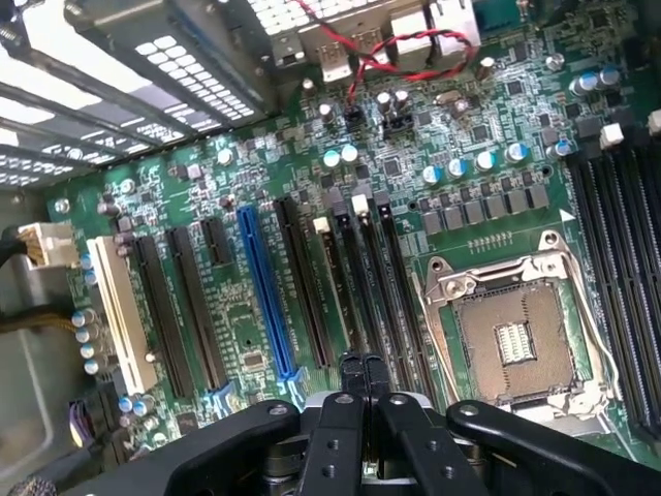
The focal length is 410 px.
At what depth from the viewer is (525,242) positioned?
0.655ft

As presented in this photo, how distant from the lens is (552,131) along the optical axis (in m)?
0.194

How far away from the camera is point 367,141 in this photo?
0.207m

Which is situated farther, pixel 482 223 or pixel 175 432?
pixel 175 432

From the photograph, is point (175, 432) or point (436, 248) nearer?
point (436, 248)

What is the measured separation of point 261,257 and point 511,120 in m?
0.141

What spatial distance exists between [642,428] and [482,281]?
101mm

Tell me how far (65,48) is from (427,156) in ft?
0.502

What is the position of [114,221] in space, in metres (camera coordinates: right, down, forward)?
(-0.119, -0.017, 0.224)

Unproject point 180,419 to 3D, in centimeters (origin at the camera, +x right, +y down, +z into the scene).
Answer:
(-8.5, 9.5, 22.9)

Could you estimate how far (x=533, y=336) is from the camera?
7.89 inches

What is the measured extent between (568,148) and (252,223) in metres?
0.155

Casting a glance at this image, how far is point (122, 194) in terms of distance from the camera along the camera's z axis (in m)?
0.225

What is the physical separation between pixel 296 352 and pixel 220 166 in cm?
10.8

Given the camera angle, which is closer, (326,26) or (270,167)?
(326,26)

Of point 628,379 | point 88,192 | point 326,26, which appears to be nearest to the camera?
point 326,26

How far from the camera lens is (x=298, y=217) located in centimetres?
21.3

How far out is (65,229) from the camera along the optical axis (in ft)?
0.734

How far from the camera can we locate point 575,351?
0.200m

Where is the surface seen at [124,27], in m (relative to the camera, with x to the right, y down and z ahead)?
(-0.056, -0.061, 0.109)

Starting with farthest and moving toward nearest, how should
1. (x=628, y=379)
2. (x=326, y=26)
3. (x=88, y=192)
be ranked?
(x=88, y=192) → (x=628, y=379) → (x=326, y=26)

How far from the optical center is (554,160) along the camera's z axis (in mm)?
196

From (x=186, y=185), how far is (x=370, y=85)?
111 millimetres
